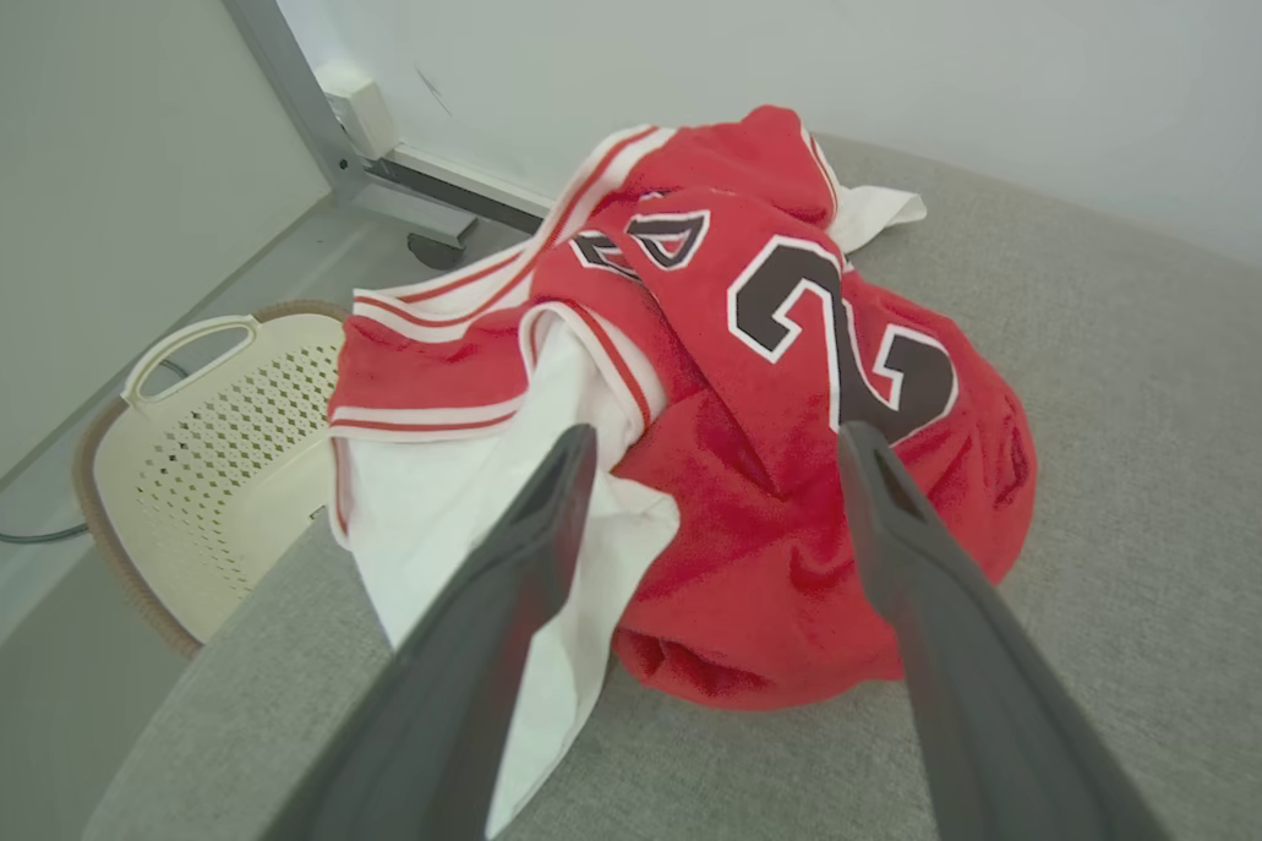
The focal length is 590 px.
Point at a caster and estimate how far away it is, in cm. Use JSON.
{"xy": [431, 251], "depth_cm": 75.3}
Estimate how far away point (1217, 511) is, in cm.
19.7
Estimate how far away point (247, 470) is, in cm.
58.4
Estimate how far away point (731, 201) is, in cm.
18.8
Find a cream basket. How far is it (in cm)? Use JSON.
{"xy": [207, 449], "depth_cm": 54.7}
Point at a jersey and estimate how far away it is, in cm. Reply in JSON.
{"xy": [782, 509], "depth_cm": 18.2}
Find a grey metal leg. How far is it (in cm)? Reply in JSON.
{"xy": [290, 83], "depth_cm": 63.3}
